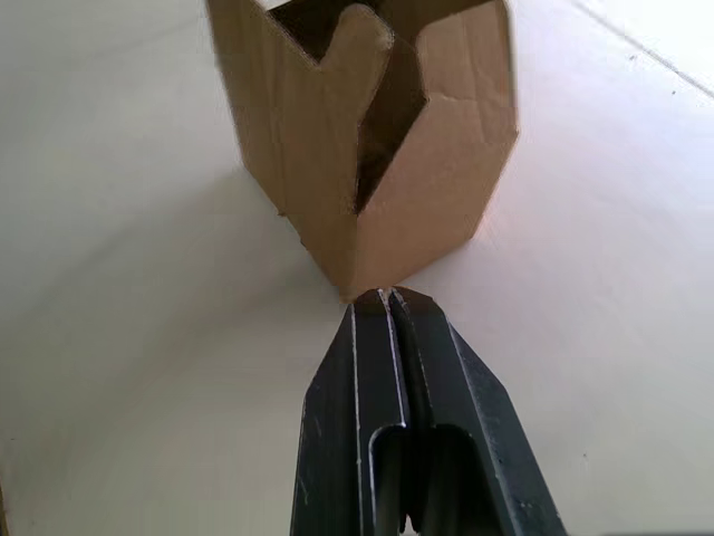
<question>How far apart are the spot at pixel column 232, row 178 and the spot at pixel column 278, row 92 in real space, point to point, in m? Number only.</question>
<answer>0.086</answer>
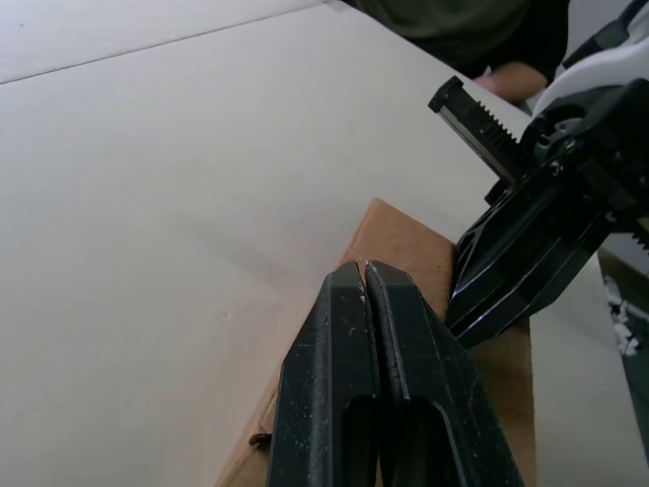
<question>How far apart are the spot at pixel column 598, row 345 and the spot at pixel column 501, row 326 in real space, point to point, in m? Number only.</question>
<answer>0.197</answer>
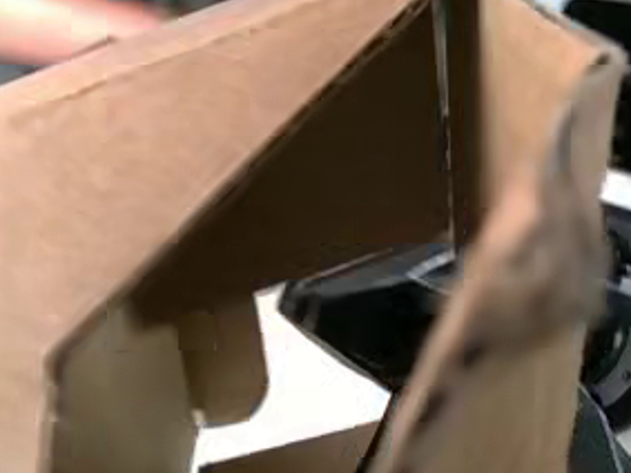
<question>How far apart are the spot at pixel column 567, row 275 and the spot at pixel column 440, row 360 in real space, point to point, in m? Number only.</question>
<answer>0.011</answer>
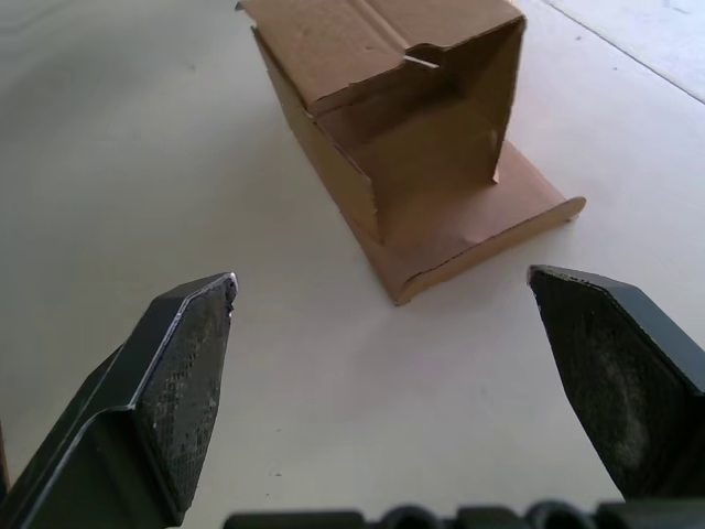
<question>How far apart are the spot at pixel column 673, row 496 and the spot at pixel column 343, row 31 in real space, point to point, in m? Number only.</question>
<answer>0.178</answer>
